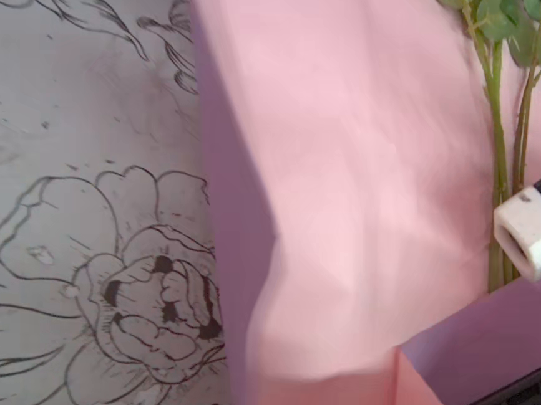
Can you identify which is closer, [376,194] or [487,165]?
[376,194]

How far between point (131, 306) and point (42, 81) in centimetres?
8.6

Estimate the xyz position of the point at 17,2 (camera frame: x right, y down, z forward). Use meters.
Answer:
(-0.091, -0.069, 0.193)

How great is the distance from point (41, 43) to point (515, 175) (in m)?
0.27

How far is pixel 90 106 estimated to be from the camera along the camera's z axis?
185 mm

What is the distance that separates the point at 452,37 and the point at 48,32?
0.857 feet

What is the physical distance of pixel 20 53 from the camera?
184 millimetres

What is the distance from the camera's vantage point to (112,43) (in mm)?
201

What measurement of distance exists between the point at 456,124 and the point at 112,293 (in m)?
0.23

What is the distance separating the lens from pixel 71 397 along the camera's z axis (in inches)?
5.52

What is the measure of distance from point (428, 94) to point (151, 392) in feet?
0.76

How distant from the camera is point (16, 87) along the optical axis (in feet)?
0.58

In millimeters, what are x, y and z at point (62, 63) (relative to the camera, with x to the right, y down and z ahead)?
(-76, -48, 189)

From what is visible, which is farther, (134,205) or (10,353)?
(134,205)

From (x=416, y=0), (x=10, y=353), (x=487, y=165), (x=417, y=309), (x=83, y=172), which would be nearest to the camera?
(x=10, y=353)

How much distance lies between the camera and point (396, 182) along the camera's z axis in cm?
22.8

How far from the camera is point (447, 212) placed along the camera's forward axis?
0.24 metres

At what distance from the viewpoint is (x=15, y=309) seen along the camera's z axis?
5.77 inches

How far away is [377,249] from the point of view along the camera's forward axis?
0.20 m

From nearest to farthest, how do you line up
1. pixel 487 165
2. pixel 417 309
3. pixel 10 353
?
pixel 10 353, pixel 417 309, pixel 487 165

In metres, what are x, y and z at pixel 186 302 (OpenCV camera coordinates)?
(-0.030, 0.036, 0.164)

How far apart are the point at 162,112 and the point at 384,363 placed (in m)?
0.14

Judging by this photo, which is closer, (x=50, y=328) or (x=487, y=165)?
(x=50, y=328)
